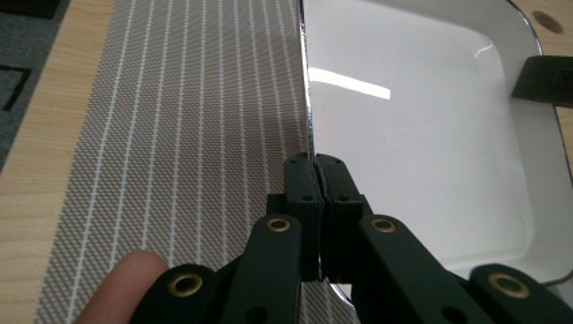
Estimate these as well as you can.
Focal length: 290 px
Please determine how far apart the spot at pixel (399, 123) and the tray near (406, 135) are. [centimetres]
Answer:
0.8 cm
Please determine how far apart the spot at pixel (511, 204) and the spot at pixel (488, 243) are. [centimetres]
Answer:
3.3 cm
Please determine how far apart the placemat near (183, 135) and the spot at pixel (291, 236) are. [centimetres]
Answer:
12.9 cm
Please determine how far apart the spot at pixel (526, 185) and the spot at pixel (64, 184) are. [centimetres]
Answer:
24.9 cm
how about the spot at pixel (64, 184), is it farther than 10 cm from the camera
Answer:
Yes
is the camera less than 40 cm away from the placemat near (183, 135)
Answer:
Yes
